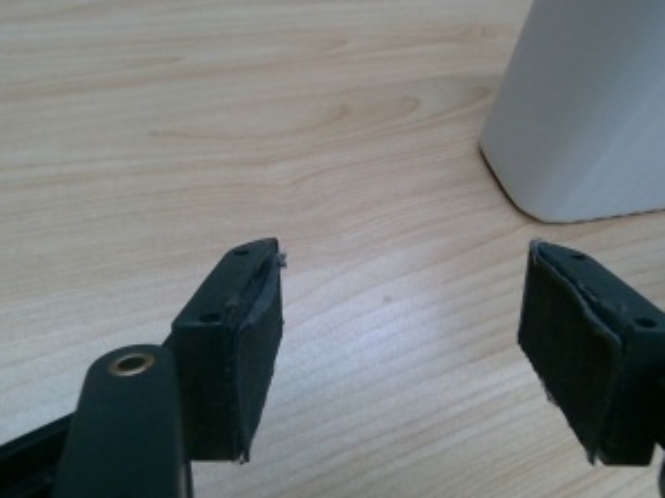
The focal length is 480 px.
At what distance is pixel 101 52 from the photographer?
0.854 feet

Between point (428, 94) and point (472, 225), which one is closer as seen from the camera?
point (472, 225)

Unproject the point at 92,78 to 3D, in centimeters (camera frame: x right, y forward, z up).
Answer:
(-12.0, 24.6, 8.5)

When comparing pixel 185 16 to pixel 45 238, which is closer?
pixel 45 238

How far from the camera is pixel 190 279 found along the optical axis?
184 millimetres

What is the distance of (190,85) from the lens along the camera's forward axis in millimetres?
253

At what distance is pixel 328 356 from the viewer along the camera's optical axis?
17.2 cm

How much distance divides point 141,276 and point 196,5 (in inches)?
7.83

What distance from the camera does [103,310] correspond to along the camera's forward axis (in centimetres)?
17.3

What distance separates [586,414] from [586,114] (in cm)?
13.7

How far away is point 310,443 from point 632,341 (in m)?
0.112

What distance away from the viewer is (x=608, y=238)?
22.2 centimetres

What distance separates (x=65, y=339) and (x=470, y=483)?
0.141 metres

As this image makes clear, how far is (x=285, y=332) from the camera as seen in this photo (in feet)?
0.577

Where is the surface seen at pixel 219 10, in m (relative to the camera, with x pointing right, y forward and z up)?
(-0.069, 0.300, 0.147)

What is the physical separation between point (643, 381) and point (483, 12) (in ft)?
1.118

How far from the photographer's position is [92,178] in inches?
8.17

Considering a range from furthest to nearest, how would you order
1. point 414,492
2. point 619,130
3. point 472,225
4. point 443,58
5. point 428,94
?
point 443,58
point 428,94
point 472,225
point 619,130
point 414,492

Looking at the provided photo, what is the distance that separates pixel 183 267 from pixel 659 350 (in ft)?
0.523

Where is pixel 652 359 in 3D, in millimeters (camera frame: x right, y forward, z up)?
(46, 66, -16)

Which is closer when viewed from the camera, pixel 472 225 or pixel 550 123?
pixel 550 123

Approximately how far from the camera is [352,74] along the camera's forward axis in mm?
276

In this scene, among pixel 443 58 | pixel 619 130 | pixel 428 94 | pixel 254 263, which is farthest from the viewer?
pixel 443 58
